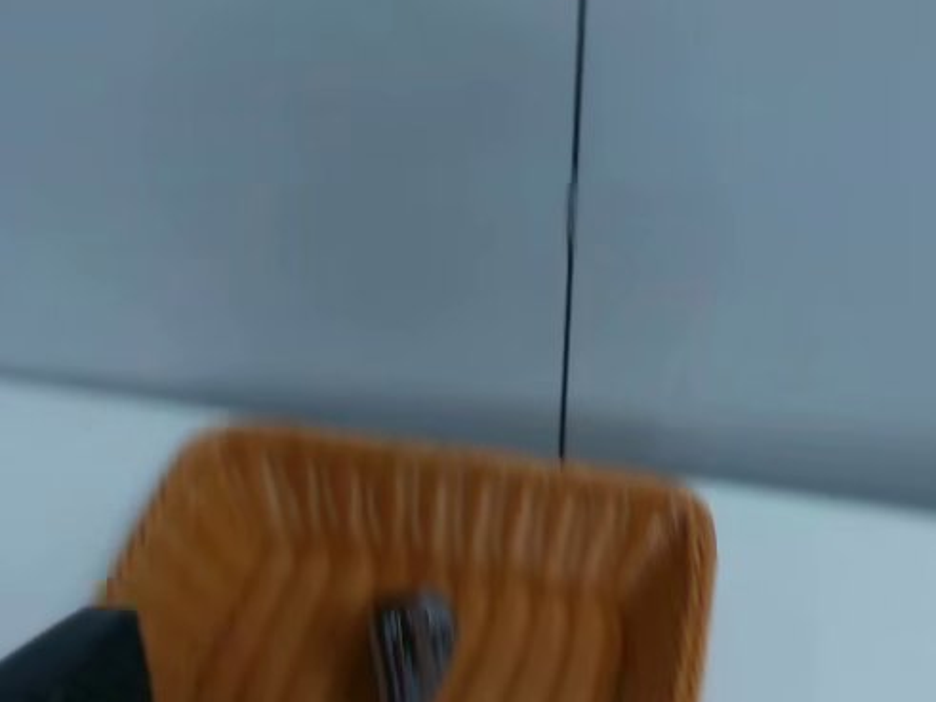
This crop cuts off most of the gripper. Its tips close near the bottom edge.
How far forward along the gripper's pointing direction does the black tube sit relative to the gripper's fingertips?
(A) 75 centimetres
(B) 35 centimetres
B
